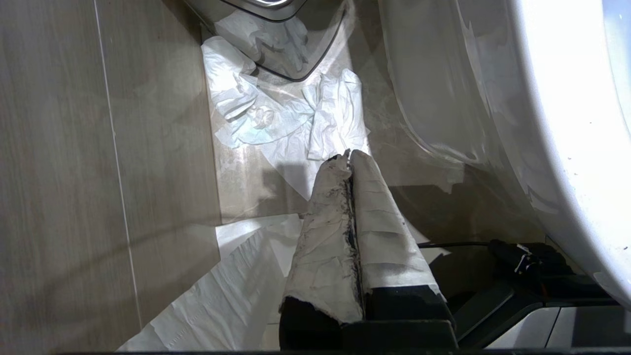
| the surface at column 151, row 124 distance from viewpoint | 40.8 cm |
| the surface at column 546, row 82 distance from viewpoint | 17.8 cm |
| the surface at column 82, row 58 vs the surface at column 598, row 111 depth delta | 11.6 cm |
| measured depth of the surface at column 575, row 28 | 17.5 cm |
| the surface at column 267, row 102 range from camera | 57.1 cm |
